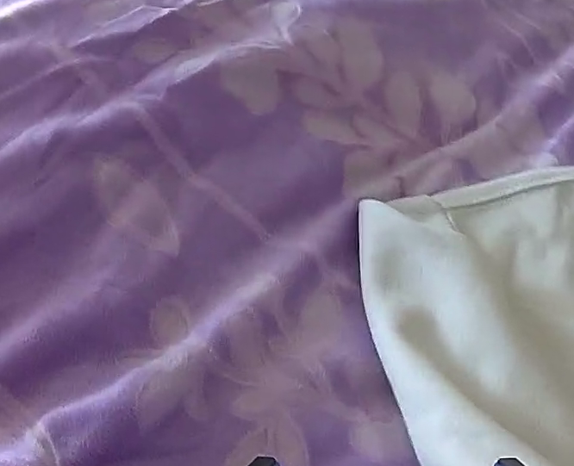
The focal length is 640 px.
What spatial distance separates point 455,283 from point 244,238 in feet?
0.28

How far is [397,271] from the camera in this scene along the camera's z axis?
25.5cm

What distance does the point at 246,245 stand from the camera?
25.0cm

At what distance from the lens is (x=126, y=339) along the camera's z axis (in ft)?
0.69

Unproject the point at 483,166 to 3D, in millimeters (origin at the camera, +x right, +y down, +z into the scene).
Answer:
(99, -35, 317)

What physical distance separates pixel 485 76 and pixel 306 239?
173 mm

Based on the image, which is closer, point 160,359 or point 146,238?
point 160,359

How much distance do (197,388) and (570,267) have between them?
175 mm

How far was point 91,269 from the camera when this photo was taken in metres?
0.22

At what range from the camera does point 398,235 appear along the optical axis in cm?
26.5

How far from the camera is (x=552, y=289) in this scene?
262 millimetres

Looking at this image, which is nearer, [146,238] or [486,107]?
[146,238]

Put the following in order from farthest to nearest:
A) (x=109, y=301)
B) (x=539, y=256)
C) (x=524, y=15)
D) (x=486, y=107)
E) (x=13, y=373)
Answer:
(x=524, y=15), (x=486, y=107), (x=539, y=256), (x=109, y=301), (x=13, y=373)

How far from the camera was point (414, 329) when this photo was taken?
236mm

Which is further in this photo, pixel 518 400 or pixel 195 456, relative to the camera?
pixel 518 400

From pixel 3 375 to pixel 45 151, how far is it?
9.1cm

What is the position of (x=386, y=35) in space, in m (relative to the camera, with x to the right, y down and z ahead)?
(0.051, -0.109, 0.338)

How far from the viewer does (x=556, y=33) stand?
414mm

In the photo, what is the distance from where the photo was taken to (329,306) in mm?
248

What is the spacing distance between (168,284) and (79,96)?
0.303 feet

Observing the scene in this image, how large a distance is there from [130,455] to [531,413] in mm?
142

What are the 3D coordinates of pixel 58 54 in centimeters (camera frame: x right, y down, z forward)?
(-10.1, -8.0, 26.4)

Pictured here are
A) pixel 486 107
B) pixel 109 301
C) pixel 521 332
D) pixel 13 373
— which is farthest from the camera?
pixel 486 107
